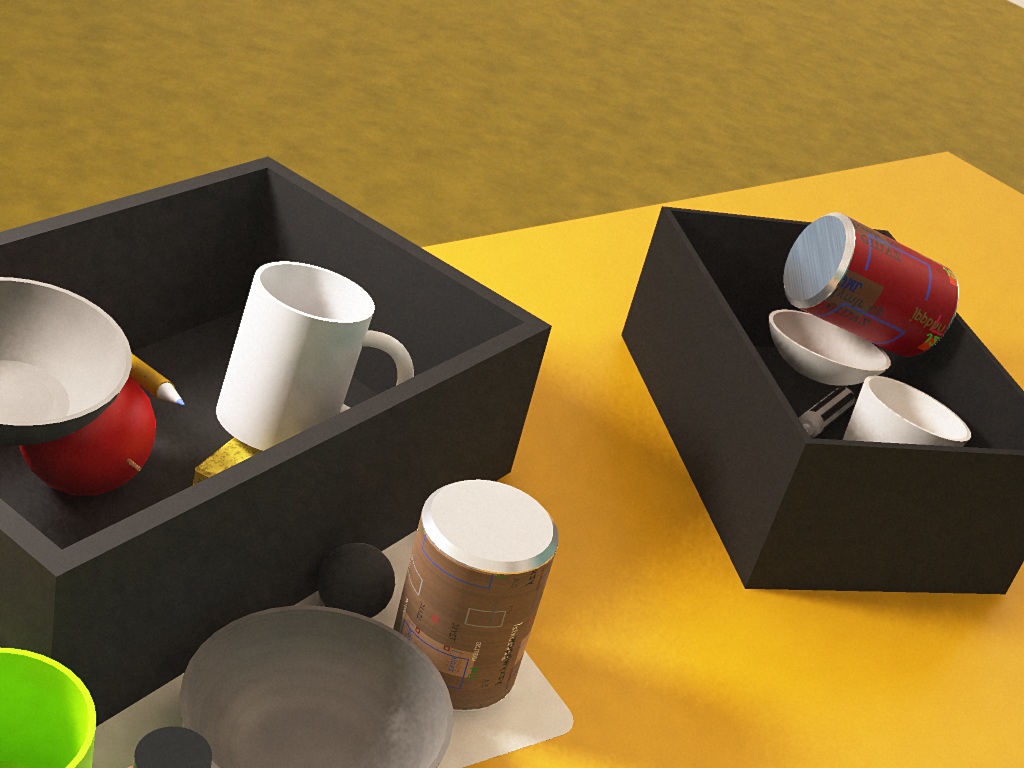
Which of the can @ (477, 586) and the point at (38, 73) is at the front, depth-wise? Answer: can @ (477, 586)
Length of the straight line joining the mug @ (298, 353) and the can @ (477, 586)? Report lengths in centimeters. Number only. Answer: 18.4
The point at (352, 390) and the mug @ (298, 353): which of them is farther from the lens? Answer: point at (352, 390)
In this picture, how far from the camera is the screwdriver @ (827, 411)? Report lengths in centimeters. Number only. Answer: 108.8
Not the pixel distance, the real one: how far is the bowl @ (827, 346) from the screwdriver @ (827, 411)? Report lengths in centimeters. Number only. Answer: 5.2
